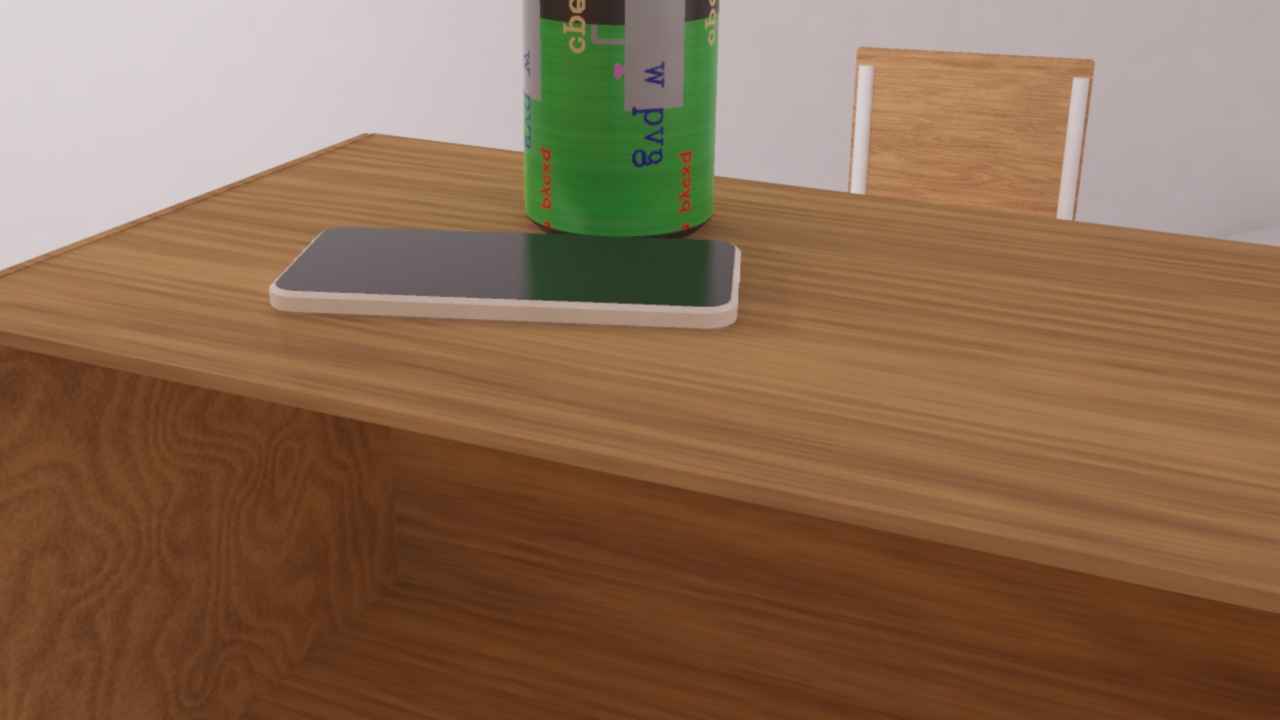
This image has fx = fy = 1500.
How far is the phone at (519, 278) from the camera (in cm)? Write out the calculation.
Actual size ≈ 15.3 cm
Endpoints: (285, 270), (738, 286)
Apparent size = √((738 - 285)² + (286 - 270)²) = 453 px
Depth = focal length · actual size / apparent size = 1500 · 15.3 / 453 = 50.7 cm
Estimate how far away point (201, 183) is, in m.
2.87
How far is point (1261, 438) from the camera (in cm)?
41.1
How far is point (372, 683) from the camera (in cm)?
72.2
